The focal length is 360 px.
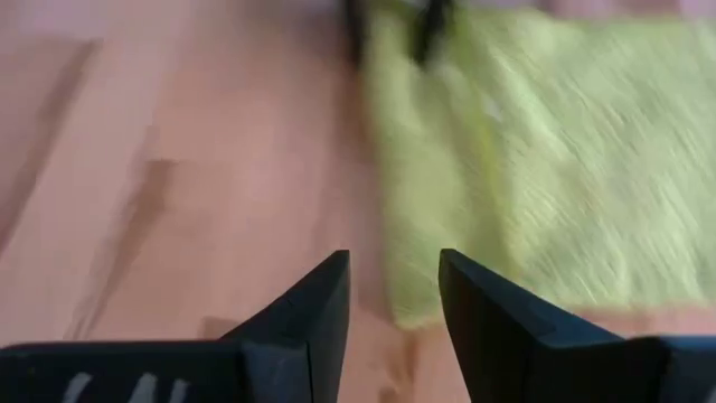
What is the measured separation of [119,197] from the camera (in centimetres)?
15.8

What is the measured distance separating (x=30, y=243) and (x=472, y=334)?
0.177m

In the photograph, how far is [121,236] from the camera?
15.3 centimetres

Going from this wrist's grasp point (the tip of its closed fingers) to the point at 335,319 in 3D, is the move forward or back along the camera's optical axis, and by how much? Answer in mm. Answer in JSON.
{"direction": "back", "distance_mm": 32}

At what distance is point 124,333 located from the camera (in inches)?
5.58

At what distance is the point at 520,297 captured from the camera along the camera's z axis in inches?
2.86

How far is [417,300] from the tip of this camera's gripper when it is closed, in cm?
4.8

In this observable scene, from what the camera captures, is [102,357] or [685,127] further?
[685,127]

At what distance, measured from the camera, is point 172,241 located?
0.153 metres

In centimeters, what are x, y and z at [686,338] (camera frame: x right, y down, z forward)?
(3.2, 1.3, 3.5)

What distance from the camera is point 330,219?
6.27 inches

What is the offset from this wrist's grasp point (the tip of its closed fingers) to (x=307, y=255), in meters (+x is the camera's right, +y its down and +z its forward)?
(-0.033, 0.004, 0.045)

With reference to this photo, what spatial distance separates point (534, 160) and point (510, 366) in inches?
5.04

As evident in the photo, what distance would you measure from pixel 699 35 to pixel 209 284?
28.5cm

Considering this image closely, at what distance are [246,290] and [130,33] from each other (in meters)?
0.146

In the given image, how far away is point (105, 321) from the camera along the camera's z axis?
142 mm

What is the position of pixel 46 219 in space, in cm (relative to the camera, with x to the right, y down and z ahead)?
(-13.4, 0.7, 15.3)

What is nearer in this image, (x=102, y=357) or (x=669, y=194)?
(x=102, y=357)

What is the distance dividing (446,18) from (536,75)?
2.15 inches

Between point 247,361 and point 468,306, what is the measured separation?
6.0 centimetres

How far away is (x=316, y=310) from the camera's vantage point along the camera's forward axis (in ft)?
0.222

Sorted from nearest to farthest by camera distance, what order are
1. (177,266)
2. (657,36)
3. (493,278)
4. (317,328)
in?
(317,328) → (493,278) → (177,266) → (657,36)

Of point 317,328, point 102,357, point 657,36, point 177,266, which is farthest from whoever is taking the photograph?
point 657,36

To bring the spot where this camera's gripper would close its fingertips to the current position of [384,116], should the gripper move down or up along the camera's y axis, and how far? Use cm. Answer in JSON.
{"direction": "up", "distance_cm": 6.0}

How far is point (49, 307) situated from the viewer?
0.143m

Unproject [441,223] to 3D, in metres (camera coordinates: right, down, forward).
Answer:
(0.036, 0.009, 0.160)

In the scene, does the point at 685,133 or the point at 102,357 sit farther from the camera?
the point at 685,133
